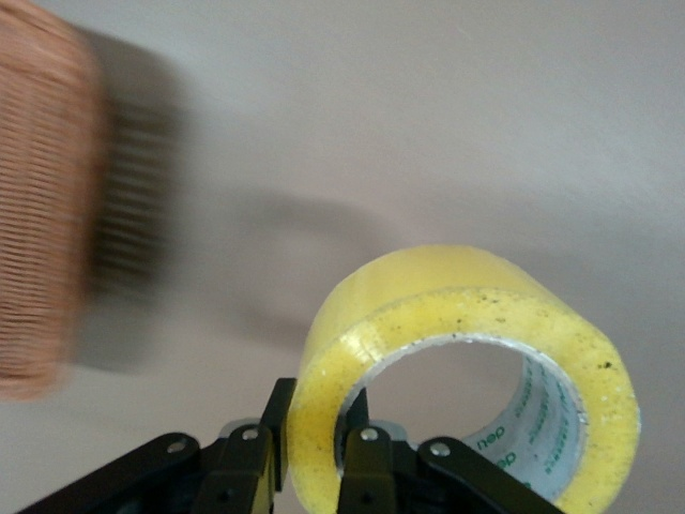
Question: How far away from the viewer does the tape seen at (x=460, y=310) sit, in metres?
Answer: 0.12 metres.

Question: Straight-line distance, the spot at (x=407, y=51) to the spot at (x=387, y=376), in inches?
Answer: 9 inches.

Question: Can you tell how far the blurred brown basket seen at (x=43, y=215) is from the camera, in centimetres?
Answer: 30 centimetres.

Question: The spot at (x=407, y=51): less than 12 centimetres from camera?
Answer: No.

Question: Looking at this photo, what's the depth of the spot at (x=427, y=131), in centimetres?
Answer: 28 centimetres.

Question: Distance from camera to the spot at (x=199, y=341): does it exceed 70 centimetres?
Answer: No.

